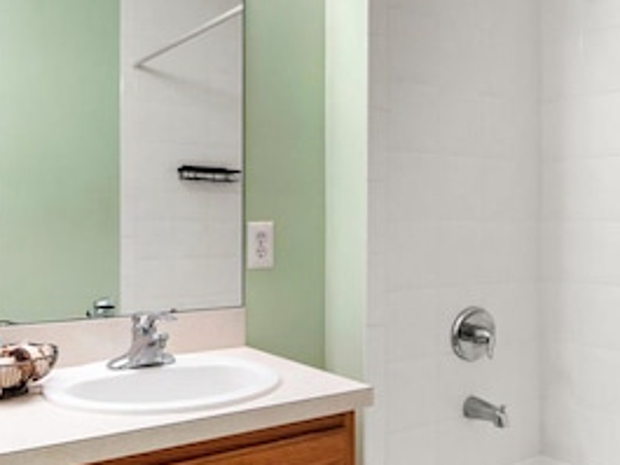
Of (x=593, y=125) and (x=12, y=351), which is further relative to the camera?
(x=593, y=125)

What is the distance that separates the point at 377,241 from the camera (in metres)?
1.98

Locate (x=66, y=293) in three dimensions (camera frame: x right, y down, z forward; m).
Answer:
(-0.56, 0.14, 1.71)

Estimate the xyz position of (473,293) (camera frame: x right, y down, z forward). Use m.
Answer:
(0.49, 0.18, 2.18)

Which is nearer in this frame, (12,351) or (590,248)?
(12,351)

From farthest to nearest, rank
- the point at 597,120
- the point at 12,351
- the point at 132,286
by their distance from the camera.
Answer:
the point at 597,120 > the point at 132,286 > the point at 12,351

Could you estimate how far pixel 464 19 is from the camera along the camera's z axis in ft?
7.04

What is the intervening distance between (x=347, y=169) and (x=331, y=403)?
762 mm

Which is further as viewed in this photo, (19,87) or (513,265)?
(513,265)

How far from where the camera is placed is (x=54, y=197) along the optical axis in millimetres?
1701

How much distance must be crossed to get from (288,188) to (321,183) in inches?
4.4

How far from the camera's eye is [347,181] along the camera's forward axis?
202 centimetres

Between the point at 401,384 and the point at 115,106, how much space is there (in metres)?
1.05

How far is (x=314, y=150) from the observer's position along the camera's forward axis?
82.5 inches

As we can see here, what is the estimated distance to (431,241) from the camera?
2.08 meters

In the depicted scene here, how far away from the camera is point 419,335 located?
2055 millimetres

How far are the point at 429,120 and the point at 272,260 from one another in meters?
0.60

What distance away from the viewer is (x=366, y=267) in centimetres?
196

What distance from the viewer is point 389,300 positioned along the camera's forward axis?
200 centimetres

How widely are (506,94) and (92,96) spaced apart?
1.25 m

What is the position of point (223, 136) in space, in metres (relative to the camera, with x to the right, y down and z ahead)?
(-0.23, -0.25, 1.93)

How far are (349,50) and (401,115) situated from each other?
9.0 inches

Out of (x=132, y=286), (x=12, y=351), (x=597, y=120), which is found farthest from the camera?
(x=597, y=120)
